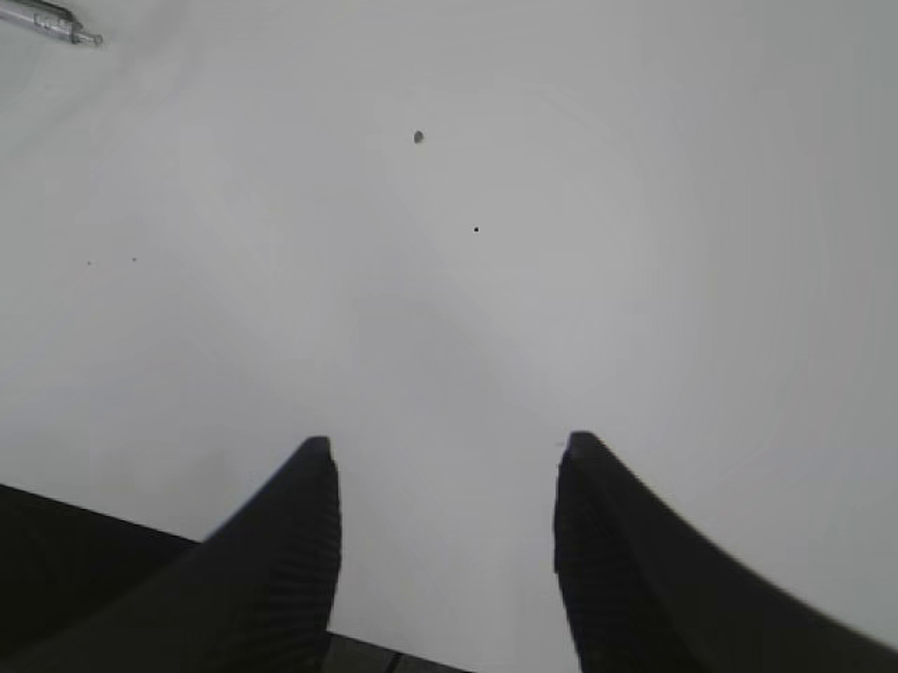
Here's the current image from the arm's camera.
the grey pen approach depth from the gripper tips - 28.0 centimeters
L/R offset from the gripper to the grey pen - Left by 18.6 centimeters
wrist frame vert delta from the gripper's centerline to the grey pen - Up by 5.6 centimeters
